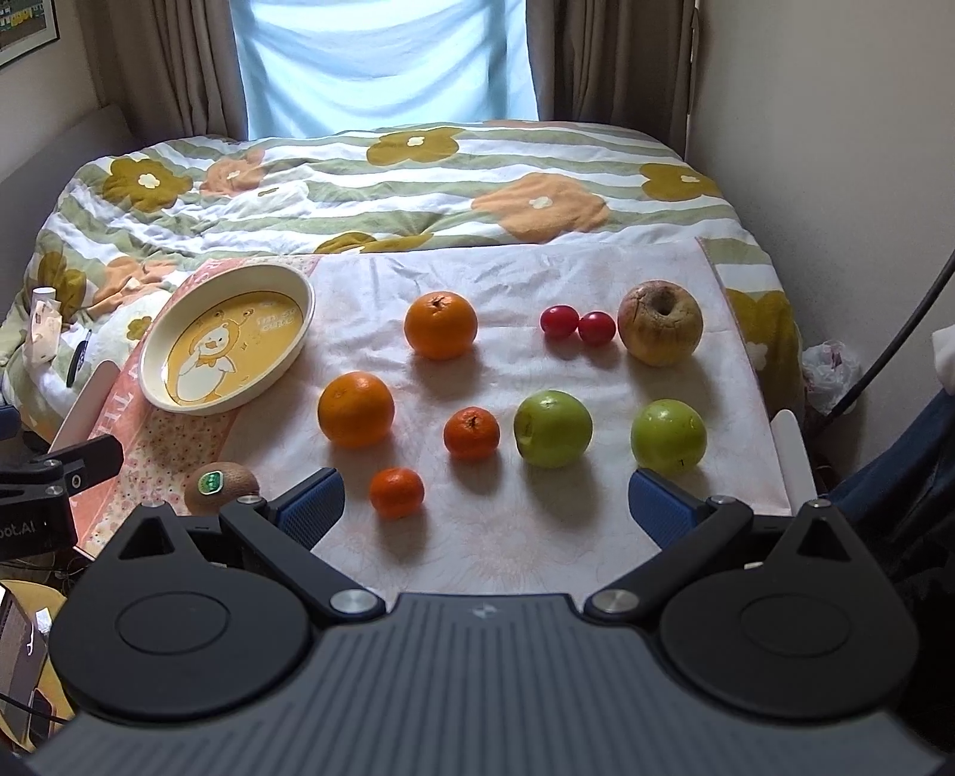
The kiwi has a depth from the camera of 26.1 cm.
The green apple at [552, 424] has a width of 5.2 cm.
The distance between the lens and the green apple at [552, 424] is 28.2 cm.
